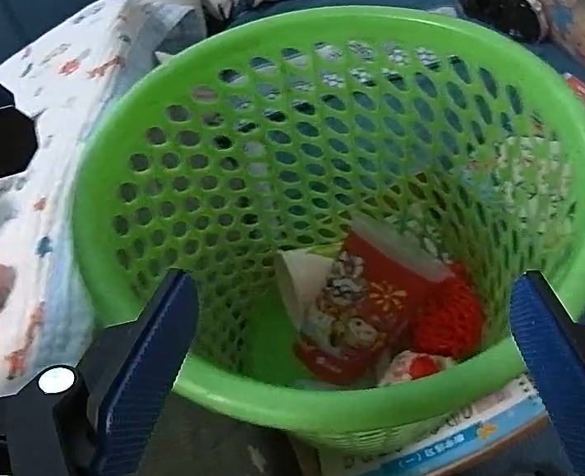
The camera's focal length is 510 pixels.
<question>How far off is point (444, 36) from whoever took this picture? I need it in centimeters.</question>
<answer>Estimated at 29.1 cm.</answer>
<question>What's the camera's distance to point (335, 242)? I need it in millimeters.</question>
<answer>Roughly 429 mm from the viewpoint.</answer>
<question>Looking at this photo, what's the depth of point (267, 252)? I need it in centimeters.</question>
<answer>Point (267, 252) sits about 41.4 cm away.</answer>
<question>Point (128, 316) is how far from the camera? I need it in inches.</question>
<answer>About 7.4 in from the camera.</answer>
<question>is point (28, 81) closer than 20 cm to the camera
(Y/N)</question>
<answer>N</answer>
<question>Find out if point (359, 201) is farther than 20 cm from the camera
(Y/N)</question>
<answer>Y</answer>
